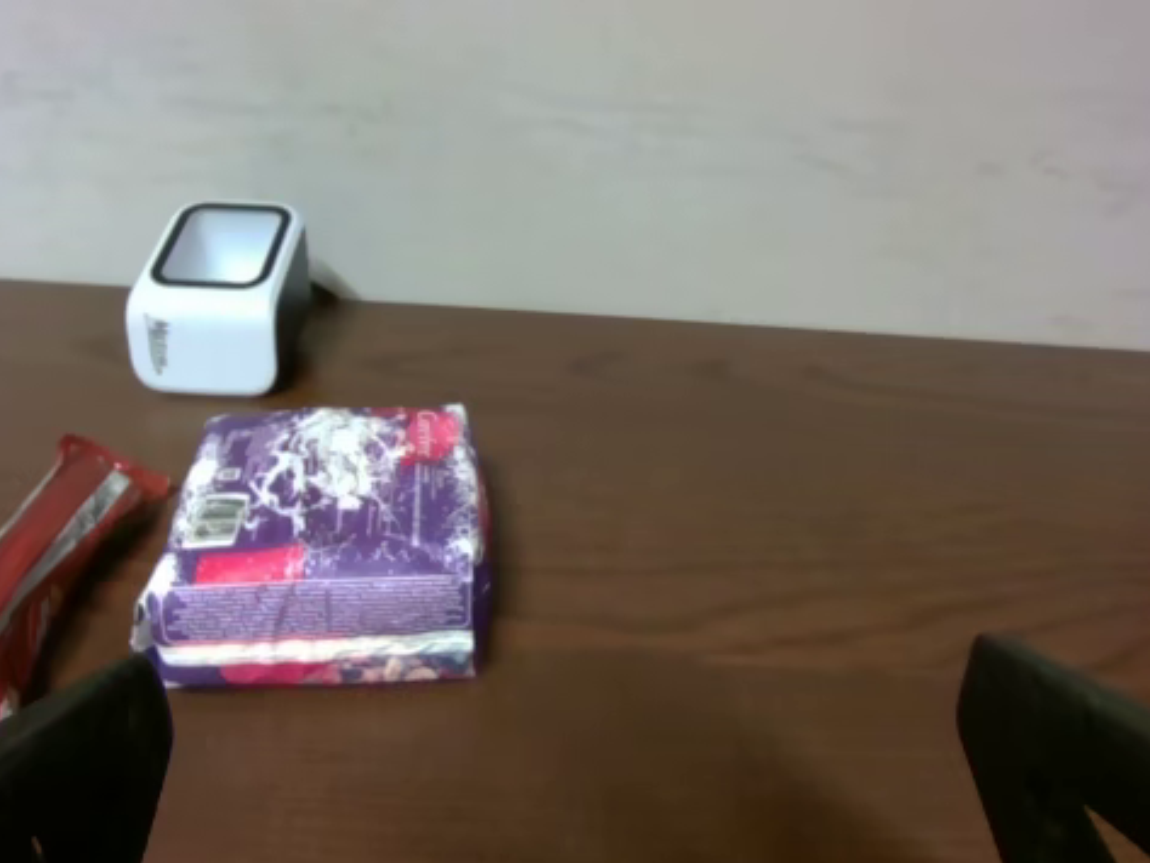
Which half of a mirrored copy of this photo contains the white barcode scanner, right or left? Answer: Right
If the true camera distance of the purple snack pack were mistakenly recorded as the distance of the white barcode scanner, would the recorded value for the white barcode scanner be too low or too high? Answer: Too low
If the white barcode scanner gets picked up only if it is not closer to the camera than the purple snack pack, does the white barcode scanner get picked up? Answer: Yes
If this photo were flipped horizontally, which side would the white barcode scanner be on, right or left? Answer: Right
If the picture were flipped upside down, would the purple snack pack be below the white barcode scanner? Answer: No
